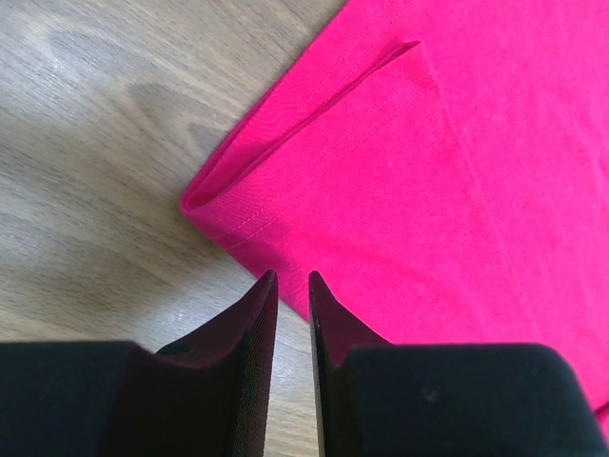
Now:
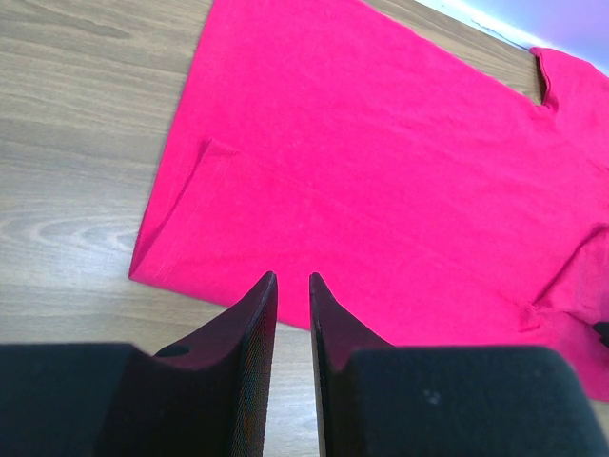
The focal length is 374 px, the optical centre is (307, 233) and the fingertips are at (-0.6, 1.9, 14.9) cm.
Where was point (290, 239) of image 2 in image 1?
[422, 253]
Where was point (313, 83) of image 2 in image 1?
[558, 40]
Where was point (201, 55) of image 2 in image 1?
out of view
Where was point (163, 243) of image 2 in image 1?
[264, 176]
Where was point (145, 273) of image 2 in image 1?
[215, 218]
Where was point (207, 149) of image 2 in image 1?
[402, 56]
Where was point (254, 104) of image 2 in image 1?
[483, 23]
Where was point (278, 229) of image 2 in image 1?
[415, 231]
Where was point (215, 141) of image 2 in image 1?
[422, 48]
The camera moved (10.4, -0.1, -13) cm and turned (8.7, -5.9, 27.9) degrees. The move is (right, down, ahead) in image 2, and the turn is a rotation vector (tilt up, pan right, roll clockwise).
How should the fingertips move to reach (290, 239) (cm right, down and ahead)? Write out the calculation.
Same point in image 1: (422, 253)
Lens distortion: small
With the camera's turn undone = (422, 253) rotated by (-8.7, 5.9, -27.9) degrees = (475, 242)
Parallax in x = 475 - 290 = 185 px
Pixels from centre = 475 - 307 = 168 px
Depth = (focal length * move right - pixels from centre * move ahead) / parallax = (374 * 10.4 - 168 * (-13)) / 185 = (3889.6 - (-2184)) / 185 = 6073.6 / 185 = 32.8 cm
Right of the camera = (x - centre x) * depth / focal length = (290 - 307) * 32.8 / 374 = -1.5 cm
Down from the camera = (y - centre y) * depth / focal length = (239 - 233) * 32.8 / 374 = 0.5 cm
From the fingertips = (right, down, depth) - fingertips = (-1.5, 0.5, 32.8) - (-0.6, 1.9, 14.9) = (-0.9, -1.4, 17.9) cm
If I closed now, would that point be between the fingertips? no
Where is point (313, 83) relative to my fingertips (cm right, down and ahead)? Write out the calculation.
Same point in image 1: (558, 40)
Lens distortion: small
With the camera's turn undone = (558, 40) rotated by (-8.7, 5.9, -27.9) degrees = (484, -2)
Parallax in x = 484 - 313 = 171 px
Pixels from centre = 484 - 307 = 177 px
Depth = (focal length * move right - pixels from centre * move ahead) / parallax = (374 * 10.4 - 177 * (-13)) / 171 = (3889.6 - (-2301)) / 171 = 6190.6 / 171 = 36.2 cm
Right of the camera = (x - centre x) * depth / focal length = (313 - 307) * 36.2 / 374 = 0.6 cm
Down from the camera = (y - centre y) * depth / focal length = (83 - 233) * 36.2 / 374 = -14.5 cm
From the fingertips = (right, down, depth) - fingertips = (0.6, -14.5, 36.2) - (-0.6, 1.9, 14.9) = (1.2, -16.4, 21.3) cm
If I closed now, would that point be between the fingertips? no
